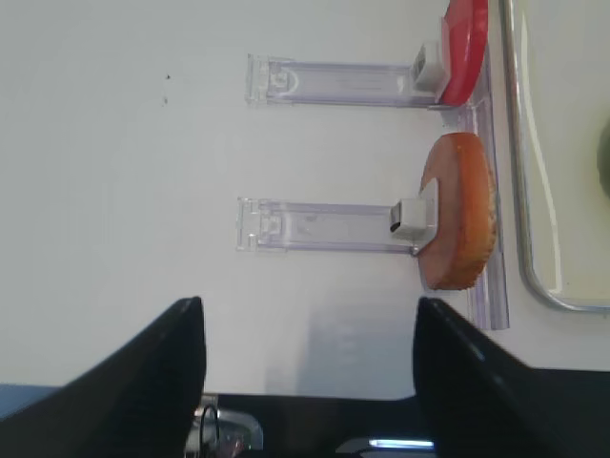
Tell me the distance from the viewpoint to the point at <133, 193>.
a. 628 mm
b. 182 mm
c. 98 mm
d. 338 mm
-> d.
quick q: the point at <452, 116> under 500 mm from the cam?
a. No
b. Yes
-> b.
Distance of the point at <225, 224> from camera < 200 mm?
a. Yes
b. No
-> b.
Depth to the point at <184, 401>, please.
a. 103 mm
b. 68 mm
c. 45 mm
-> a.
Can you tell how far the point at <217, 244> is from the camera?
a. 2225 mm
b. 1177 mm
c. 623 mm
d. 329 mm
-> d.
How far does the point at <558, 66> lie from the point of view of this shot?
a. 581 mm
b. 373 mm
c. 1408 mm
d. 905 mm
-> b.
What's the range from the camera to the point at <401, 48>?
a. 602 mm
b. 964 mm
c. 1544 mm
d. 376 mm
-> d.
